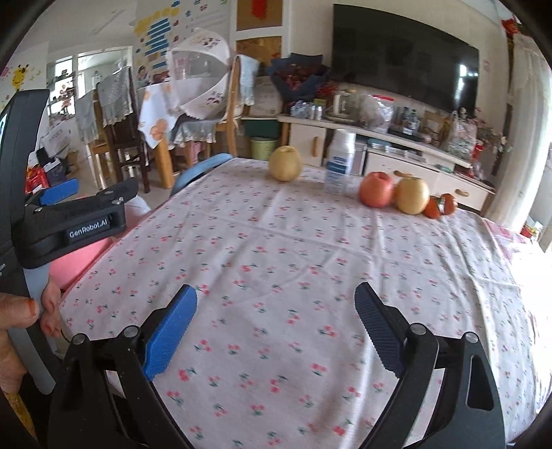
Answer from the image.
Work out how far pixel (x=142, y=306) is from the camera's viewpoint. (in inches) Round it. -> 8 in.
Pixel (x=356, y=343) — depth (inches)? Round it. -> 7 in.
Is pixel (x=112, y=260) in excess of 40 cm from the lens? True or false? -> False.
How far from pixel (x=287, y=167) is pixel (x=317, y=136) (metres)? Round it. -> 1.04 m.
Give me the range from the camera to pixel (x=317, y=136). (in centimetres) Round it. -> 133 cm.
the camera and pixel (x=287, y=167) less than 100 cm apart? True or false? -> True.
